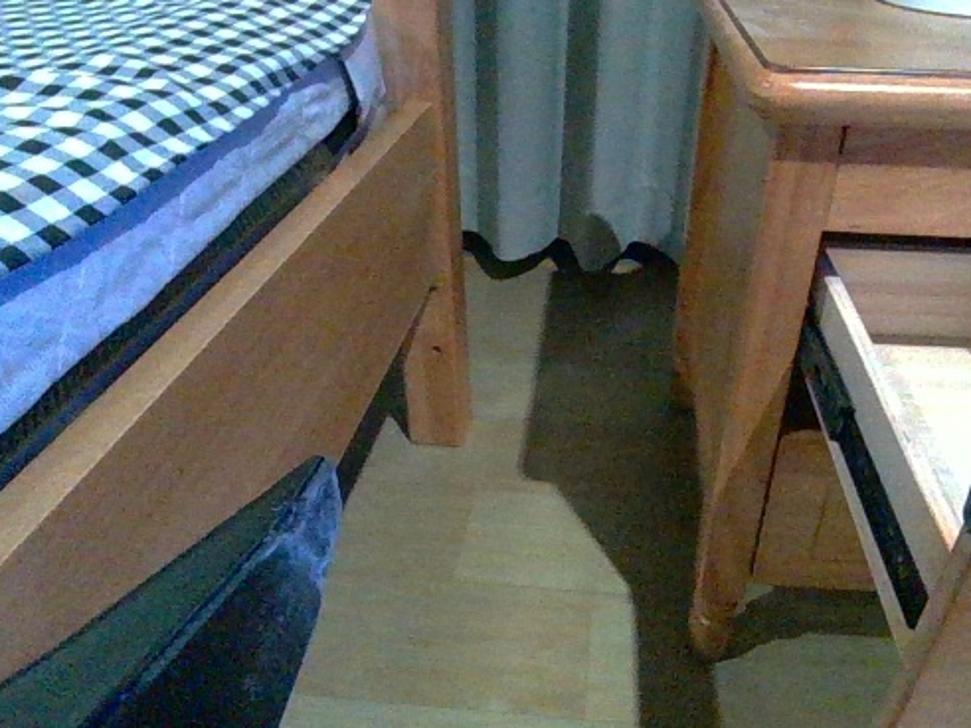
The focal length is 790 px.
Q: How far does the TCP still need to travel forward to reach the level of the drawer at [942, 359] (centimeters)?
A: 28.7 centimeters.
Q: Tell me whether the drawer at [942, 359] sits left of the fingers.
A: nope
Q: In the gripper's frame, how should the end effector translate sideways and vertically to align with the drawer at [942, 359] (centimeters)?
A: Right 19.1 centimeters, then down 16.2 centimeters.
